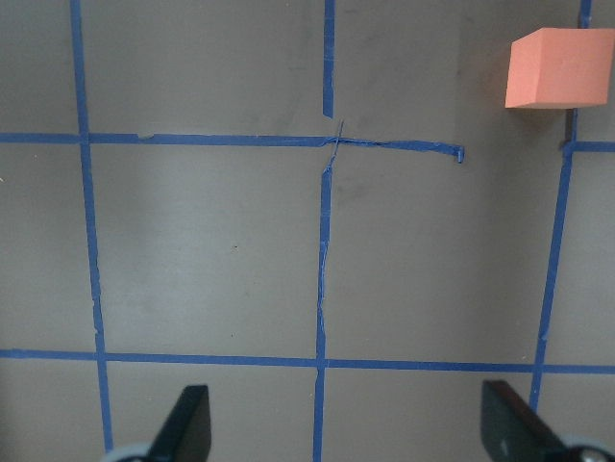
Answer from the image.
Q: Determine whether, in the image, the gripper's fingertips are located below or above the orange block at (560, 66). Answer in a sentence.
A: The gripper's fingertips appear below the orange block at (560, 66) in the image.
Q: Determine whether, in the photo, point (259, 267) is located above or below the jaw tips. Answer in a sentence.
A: Point (259, 267) appears above the jaw tips in the photo.
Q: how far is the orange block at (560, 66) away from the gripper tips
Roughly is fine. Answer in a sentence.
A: The straight-line distance between the gripper tips and the orange block at (560, 66) is 343 mm.
